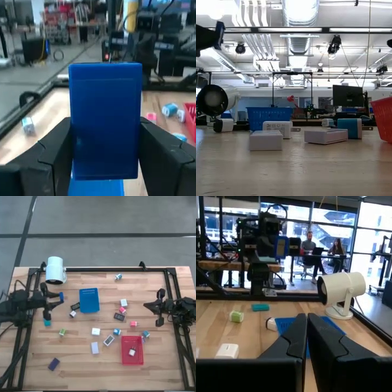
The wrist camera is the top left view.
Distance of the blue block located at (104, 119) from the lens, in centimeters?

approx. 9.2 cm

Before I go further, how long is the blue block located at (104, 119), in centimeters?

approx. 6.0 cm

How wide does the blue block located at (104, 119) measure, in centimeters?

approx. 3.3 cm

